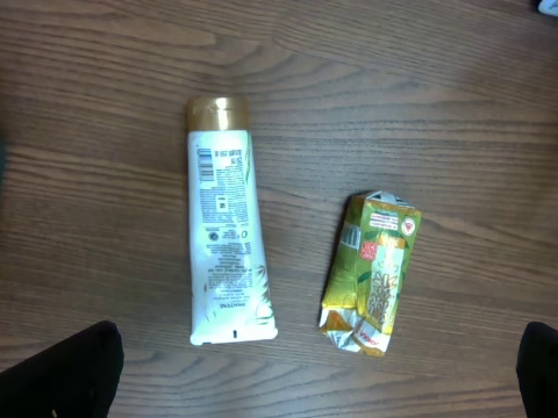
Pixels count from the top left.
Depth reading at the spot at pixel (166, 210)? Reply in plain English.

0.339 metres, roughly.

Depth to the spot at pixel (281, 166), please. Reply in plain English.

Close to 0.341 metres.

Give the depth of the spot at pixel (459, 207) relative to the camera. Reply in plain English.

It's 0.354 metres away.

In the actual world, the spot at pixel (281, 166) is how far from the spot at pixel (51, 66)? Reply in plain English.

Just about 0.204 metres.

